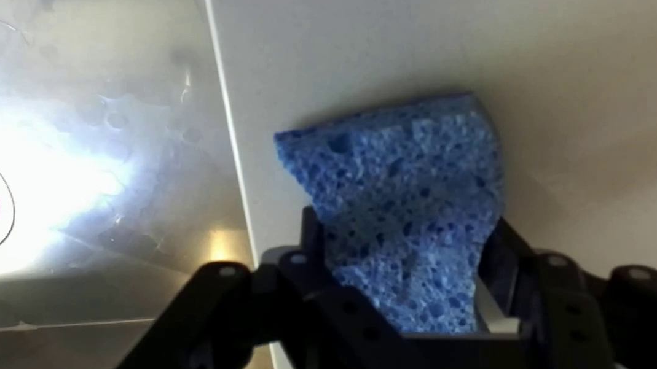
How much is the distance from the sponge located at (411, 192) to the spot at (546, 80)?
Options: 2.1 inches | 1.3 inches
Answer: 2.1 inches
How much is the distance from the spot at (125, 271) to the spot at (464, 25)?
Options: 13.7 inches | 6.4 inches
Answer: 13.7 inches
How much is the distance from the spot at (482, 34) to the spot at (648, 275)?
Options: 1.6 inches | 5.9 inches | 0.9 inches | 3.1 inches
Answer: 3.1 inches
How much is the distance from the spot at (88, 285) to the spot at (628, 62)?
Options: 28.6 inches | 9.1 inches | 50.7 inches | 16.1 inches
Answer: 16.1 inches
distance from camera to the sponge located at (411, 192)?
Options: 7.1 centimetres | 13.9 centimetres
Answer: 13.9 centimetres
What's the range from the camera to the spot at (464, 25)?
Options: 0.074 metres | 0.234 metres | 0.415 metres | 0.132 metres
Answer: 0.132 metres
